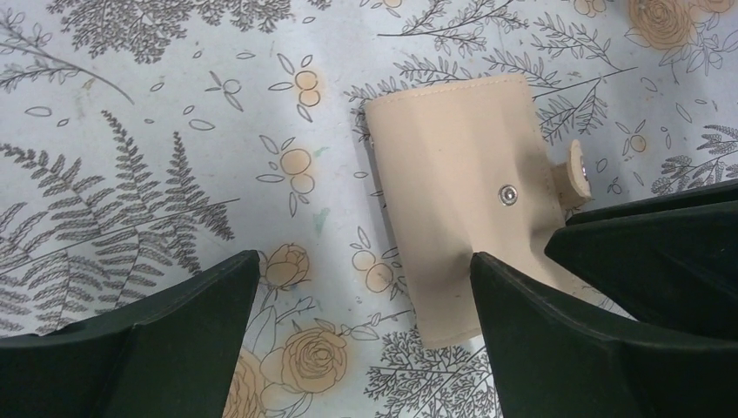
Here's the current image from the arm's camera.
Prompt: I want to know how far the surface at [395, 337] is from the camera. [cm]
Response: 15.9 cm

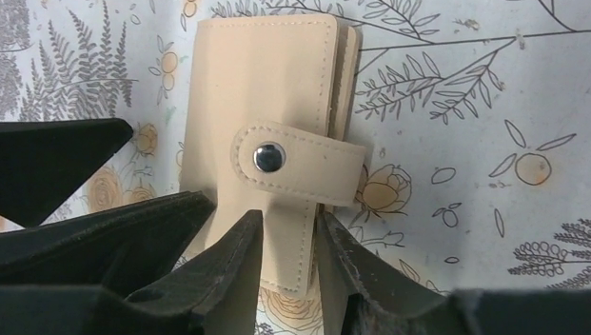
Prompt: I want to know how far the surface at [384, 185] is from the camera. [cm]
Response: 14.6 cm

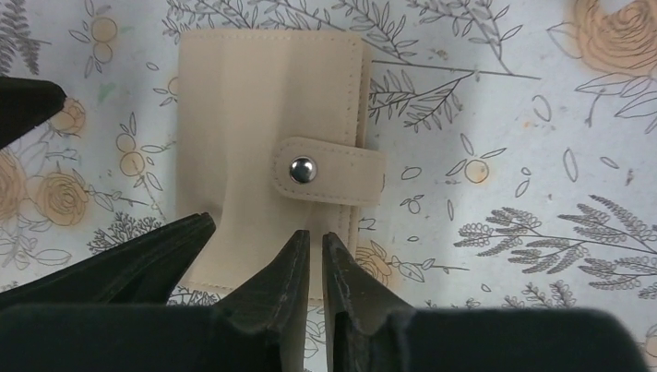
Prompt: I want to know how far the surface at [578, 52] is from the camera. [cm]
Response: 15.2 cm

